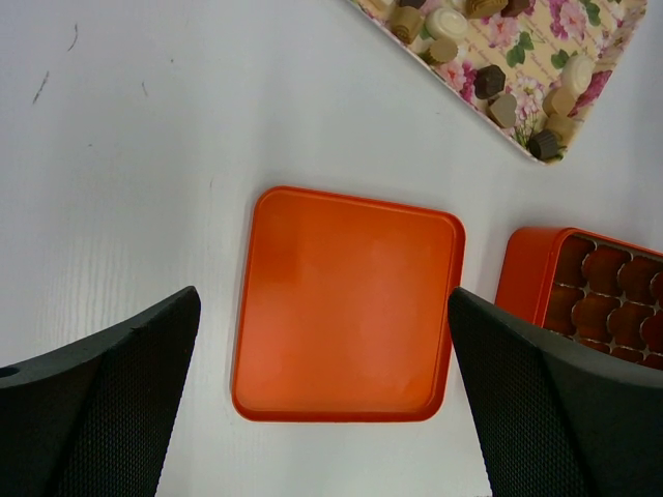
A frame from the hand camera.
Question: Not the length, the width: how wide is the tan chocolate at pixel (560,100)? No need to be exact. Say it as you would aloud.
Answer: Three centimetres

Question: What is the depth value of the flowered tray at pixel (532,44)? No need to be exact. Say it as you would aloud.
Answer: Thirty-seven centimetres

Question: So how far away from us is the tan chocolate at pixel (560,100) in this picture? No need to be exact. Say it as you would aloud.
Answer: Thirty-seven centimetres

